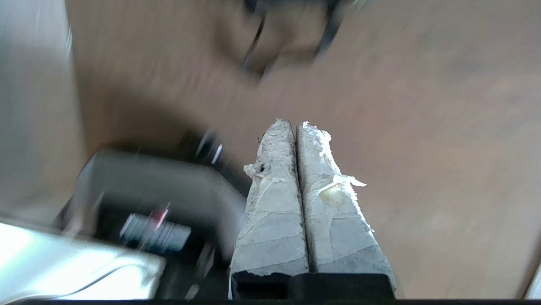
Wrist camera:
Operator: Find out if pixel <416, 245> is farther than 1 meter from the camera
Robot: nope
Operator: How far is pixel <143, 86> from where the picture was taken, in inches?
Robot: Estimated at 30.1 inches.
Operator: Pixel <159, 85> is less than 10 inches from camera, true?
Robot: nope
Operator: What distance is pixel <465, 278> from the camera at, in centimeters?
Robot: Roughly 69.9 centimeters from the viewpoint.
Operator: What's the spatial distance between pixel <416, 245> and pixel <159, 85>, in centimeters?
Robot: Around 73.8 centimeters, point to point.
